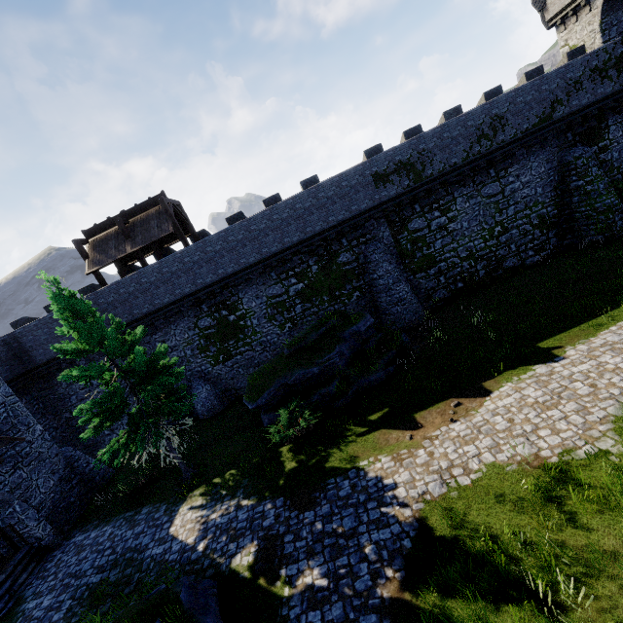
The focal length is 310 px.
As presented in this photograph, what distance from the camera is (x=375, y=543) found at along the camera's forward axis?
8398 mm

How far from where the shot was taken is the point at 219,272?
63.4 ft

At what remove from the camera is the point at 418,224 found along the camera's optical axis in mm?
19766

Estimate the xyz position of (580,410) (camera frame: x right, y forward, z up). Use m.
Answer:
(8.05, 9.31, -2.95)

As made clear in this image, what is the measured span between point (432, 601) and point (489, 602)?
122 centimetres

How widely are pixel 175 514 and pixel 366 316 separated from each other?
41.7ft

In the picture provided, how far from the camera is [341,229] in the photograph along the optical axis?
19.2 metres

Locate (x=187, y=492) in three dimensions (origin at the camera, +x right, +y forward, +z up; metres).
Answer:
(-5.61, 14.08, -8.16)

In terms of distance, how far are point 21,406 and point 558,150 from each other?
3419cm

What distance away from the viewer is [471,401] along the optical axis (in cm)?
1180

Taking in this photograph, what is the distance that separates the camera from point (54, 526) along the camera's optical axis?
51.1ft

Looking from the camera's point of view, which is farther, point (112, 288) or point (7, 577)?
point (112, 288)

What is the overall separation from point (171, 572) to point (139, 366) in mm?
7290

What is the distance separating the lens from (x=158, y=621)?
24.0ft

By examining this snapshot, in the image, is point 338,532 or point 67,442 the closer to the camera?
point 338,532

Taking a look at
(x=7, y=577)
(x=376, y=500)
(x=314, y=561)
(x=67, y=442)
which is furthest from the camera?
(x=67, y=442)

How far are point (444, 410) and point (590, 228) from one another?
16.4 metres

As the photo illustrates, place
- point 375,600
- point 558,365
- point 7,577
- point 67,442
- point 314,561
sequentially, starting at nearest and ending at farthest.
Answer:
point 375,600
point 314,561
point 558,365
point 7,577
point 67,442

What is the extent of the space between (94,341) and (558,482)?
15634mm

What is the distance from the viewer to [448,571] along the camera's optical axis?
285 inches

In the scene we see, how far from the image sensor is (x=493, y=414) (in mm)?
10609

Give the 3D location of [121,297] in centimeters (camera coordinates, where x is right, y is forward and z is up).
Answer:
(-1185, 1939, 88)

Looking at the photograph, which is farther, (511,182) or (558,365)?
(511,182)
